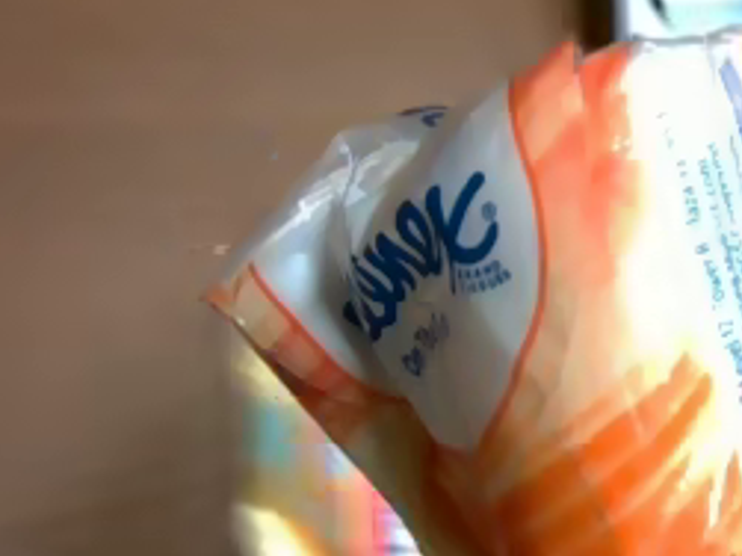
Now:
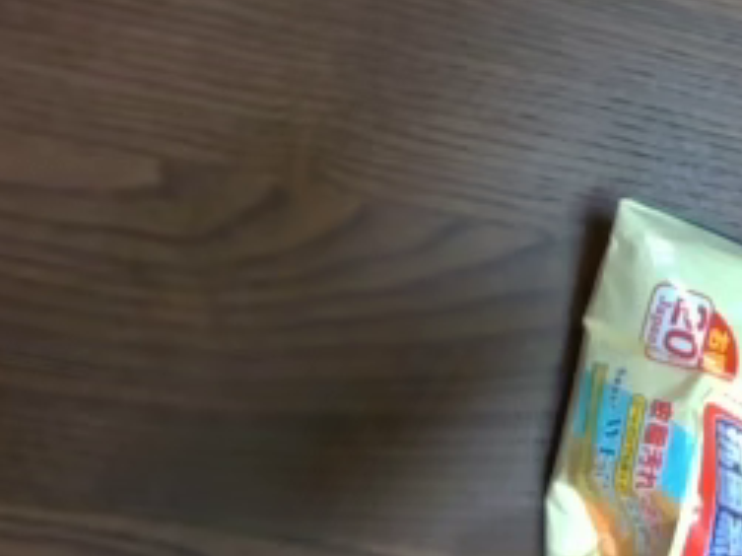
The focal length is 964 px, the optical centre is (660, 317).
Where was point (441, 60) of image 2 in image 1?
[64, 203]
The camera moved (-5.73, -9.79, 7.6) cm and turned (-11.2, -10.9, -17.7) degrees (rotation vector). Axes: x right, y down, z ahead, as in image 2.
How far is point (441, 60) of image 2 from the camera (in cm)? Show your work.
Match in image 1: (64, 203)
Lens distortion: small
Corrected for the turn = (64, 203) rotated by (11.2, 10.9, 17.7) degrees = (352, -120)
Parallax in y = -120 - 60 = -180 px
Pixels from centre = -120 - 317 = -437 px
Depth = (focal length × move down - pixels from centre × move ahead) / parallax = (964 × (-9.79) - (-437) × 7.6) / (-180) = (-9437.56 - (-3321.2)) / (-180) = -6116.36 / (-180) = 34.0 cm
